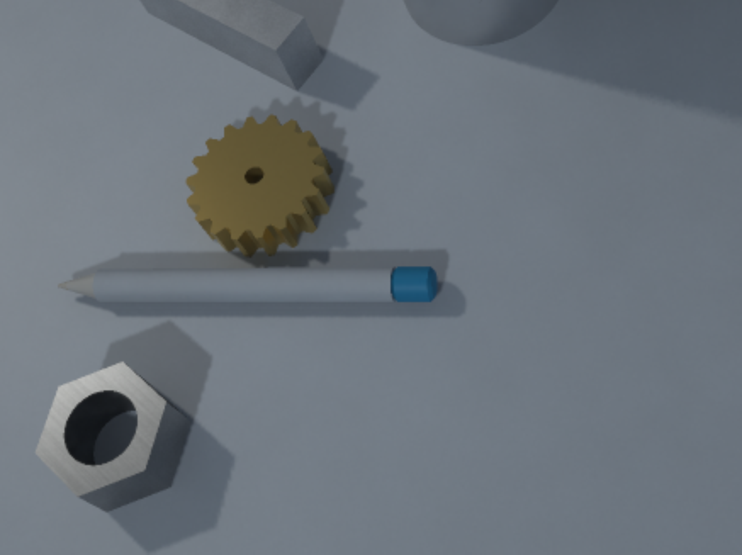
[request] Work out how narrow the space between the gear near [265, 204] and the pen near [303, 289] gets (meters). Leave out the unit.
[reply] 0.006
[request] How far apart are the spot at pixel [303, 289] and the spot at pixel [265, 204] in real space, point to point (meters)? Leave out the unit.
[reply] 0.029
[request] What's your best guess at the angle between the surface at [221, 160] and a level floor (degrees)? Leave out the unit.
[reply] 0
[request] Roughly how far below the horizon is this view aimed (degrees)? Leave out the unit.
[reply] 61
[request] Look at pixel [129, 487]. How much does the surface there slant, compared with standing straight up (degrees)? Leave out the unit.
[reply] 0
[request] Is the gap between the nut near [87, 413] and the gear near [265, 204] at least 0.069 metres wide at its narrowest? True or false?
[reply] false
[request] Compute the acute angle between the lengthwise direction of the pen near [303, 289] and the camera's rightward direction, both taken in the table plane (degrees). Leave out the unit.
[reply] 6
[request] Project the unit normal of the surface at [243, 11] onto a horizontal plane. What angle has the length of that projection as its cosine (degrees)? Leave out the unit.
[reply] 90
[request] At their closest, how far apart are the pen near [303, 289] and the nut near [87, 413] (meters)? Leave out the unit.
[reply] 0.023
